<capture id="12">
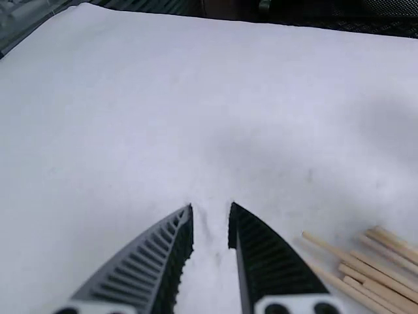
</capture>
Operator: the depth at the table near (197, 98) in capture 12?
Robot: 13.5 inches or so.
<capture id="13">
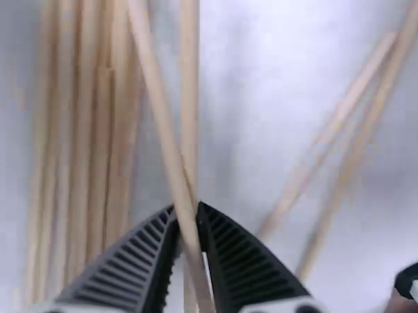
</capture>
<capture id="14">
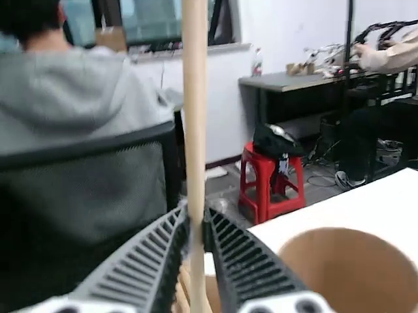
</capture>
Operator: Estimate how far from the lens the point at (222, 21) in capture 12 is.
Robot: Roughly 18.1 inches.
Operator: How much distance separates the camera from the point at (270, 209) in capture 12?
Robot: 9.5 inches from the camera.
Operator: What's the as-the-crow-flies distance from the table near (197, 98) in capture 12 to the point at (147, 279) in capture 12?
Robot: About 10.8 inches, straight-line.
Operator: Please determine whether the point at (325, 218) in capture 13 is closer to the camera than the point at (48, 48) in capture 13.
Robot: nope
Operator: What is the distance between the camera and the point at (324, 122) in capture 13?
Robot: Maybe 5.5 inches.
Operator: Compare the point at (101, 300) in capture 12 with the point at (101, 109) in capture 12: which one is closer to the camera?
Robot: Pretty sure it's the point at (101, 300) in capture 12.
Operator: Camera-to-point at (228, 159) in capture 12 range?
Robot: The point at (228, 159) in capture 12 sits about 11.0 inches away.
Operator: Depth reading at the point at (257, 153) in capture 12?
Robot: 11.0 inches, roughly.
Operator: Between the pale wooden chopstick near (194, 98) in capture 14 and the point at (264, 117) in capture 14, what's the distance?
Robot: About 80.4 inches apart.
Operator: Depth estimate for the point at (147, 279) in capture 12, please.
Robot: It's roughly 3.5 inches from the lens.
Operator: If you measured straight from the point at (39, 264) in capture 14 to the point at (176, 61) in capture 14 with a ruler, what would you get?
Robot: Approximately 63.8 inches.
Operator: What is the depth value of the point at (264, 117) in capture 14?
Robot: Approximately 82.3 inches.
